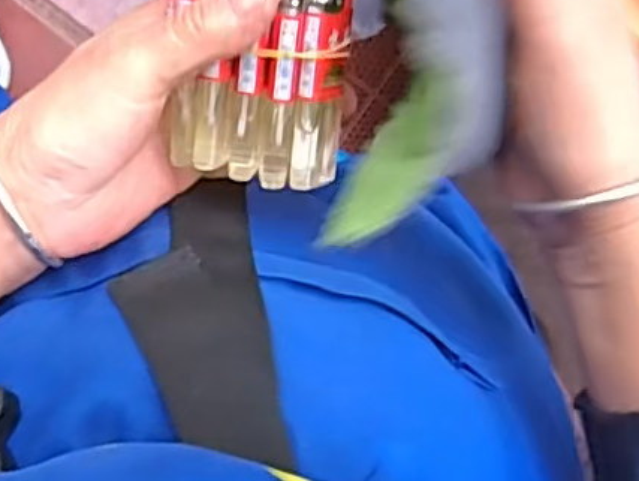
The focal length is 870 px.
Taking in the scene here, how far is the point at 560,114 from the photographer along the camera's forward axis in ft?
0.881

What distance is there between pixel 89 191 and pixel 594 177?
16.9cm

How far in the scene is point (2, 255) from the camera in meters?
0.302

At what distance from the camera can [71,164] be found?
291 millimetres

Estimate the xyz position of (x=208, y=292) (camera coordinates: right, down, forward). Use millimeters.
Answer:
(-37, 17, 300)

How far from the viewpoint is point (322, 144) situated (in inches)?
12.56

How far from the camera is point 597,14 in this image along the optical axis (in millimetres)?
260

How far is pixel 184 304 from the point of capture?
0.293 metres

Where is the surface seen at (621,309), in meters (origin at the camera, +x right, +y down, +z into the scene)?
(0.101, 0.022, 0.293)

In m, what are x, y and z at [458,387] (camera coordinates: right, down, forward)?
(0.053, 0.054, 0.336)

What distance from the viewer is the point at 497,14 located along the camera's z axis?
25.9 cm

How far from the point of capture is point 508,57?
0.268 metres

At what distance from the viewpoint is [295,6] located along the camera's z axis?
29.1 centimetres

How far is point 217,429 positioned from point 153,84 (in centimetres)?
11.2

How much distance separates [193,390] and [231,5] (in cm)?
12.1
